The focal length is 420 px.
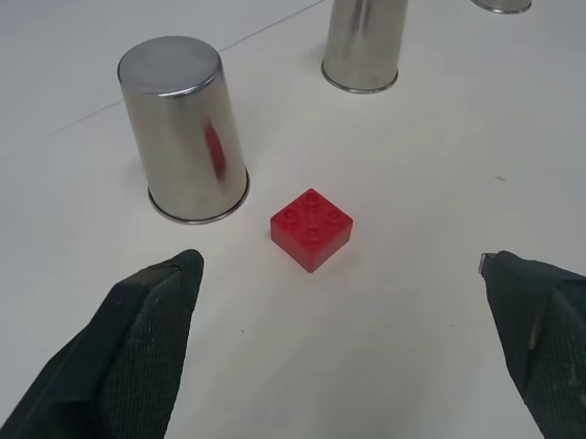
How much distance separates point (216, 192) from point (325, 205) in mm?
60

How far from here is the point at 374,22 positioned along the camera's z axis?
0.27 m

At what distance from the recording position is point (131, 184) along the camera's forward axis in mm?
256

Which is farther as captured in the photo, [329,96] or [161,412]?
[329,96]

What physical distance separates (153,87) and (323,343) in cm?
14.1

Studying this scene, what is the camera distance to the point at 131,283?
0.255ft

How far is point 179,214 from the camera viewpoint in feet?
0.78

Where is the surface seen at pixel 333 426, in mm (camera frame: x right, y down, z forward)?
(17, 87, 169)

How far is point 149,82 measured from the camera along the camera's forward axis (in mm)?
188

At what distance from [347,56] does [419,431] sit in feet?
0.80

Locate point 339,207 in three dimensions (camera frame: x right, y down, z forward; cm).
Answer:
(2.8, -0.7, 24.6)

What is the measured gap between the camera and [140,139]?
21.0 centimetres

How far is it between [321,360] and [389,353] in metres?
0.03

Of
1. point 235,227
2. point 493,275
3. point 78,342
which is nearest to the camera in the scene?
point 78,342

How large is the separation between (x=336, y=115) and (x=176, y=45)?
127mm

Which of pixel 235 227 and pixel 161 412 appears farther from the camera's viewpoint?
pixel 235 227

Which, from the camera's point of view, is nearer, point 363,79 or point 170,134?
point 170,134

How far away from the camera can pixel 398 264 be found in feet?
0.73

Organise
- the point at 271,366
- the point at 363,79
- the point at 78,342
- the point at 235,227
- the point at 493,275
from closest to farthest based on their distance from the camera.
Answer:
the point at 78,342
the point at 493,275
the point at 271,366
the point at 235,227
the point at 363,79

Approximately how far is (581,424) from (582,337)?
1.4cm

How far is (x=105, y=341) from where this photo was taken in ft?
0.21

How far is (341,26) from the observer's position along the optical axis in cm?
28.6

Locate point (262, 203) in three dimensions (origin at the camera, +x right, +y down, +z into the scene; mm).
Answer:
(-18, -9, 248)
